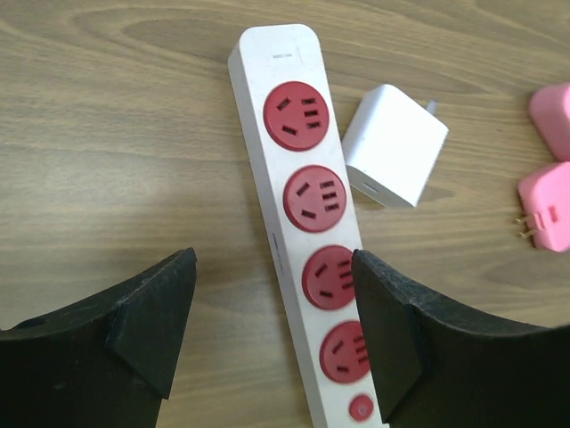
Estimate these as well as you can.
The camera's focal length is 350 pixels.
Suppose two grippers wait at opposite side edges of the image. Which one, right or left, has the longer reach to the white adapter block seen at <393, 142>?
Left
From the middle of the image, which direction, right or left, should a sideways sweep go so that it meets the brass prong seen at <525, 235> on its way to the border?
Right
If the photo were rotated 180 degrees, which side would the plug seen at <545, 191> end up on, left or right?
Left
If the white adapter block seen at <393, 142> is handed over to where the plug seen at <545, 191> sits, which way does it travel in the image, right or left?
Right
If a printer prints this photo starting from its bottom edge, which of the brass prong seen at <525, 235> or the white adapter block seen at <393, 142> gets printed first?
The brass prong
